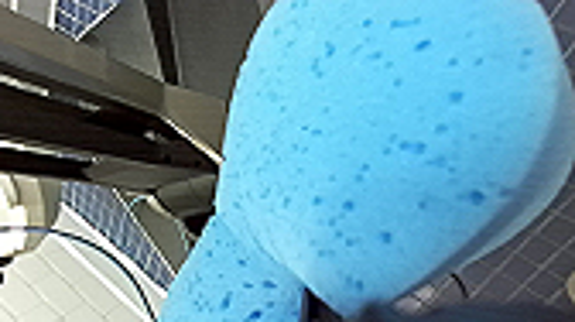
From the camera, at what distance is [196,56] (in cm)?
46.2

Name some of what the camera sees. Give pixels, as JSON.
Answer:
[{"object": "bright blue sponge", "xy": [385, 155]}]

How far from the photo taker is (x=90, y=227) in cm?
115.8

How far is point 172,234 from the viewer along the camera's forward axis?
0.49 m

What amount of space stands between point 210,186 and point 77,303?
2.882 ft

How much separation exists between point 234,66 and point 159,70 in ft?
0.44

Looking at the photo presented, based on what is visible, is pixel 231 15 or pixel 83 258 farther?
pixel 83 258

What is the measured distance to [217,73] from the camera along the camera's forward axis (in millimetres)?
443

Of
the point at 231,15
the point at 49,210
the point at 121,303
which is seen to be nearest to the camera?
the point at 231,15

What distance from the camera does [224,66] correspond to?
1.429 ft

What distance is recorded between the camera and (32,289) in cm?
89.2

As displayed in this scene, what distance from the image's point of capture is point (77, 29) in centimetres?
91.1

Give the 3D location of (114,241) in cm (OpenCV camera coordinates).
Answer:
(-62.1, 29.3, 112.2)

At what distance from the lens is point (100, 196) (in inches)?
42.52

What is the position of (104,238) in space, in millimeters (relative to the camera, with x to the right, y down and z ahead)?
(-669, 284, 1138)

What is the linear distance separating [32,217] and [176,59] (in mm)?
389

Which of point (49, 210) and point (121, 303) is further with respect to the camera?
point (121, 303)

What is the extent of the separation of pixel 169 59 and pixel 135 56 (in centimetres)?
5.5
